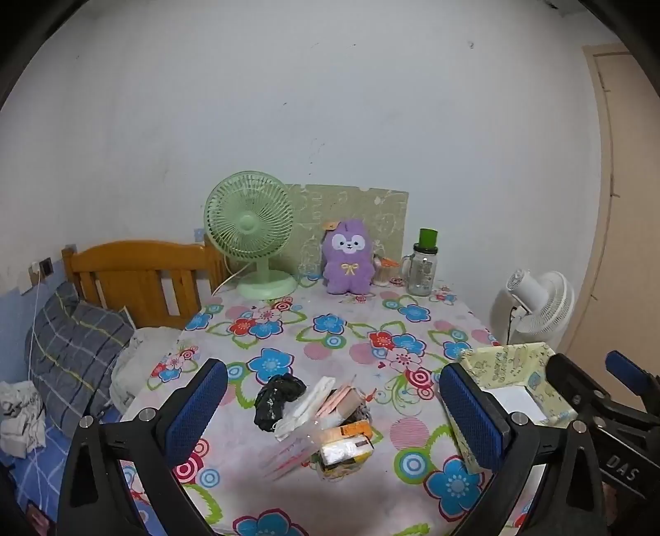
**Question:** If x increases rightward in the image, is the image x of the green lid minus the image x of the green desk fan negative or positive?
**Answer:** positive

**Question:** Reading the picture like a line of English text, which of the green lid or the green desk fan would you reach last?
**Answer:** the green lid

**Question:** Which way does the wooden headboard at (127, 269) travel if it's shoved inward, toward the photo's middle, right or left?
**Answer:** right

